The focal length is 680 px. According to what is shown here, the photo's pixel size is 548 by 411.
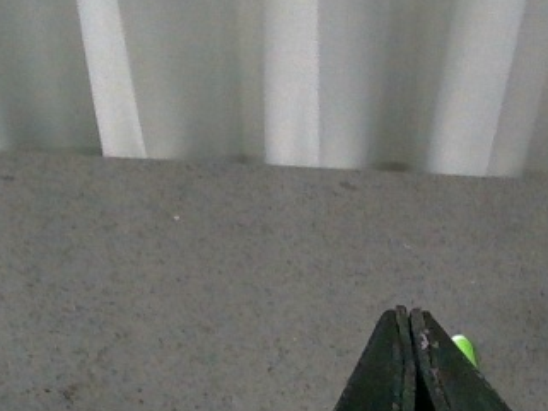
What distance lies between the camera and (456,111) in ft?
1.839

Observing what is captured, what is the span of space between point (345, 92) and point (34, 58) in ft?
0.904

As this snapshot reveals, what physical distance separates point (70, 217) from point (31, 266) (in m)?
0.059

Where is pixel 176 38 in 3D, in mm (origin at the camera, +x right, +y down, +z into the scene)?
(-78, -136, 558)

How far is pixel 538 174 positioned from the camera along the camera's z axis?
61.6 centimetres

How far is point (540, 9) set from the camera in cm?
49.5

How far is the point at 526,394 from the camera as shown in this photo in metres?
0.395

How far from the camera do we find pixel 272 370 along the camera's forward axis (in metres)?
0.413

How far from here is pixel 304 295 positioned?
0.466 metres

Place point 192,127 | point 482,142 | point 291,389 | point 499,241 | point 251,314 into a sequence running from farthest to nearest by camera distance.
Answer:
point 192,127 → point 482,142 → point 499,241 → point 251,314 → point 291,389

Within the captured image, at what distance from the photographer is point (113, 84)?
0.564 metres

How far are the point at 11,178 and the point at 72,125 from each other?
0.286 feet

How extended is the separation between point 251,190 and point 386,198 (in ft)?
0.368

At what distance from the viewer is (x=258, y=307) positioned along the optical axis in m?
0.457

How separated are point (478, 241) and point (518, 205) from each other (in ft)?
0.227

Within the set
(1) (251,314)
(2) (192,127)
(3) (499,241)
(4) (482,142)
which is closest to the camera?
(1) (251,314)

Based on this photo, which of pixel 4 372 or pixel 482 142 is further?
pixel 482 142

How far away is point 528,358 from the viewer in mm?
417

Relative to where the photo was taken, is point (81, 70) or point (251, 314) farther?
point (81, 70)

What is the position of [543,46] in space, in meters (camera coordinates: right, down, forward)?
(0.213, -0.125, 0.519)

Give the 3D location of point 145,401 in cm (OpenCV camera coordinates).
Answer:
(-7.2, 11.1, 39.6)

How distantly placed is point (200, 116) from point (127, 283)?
0.634ft

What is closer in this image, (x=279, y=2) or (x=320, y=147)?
(x=279, y=2)
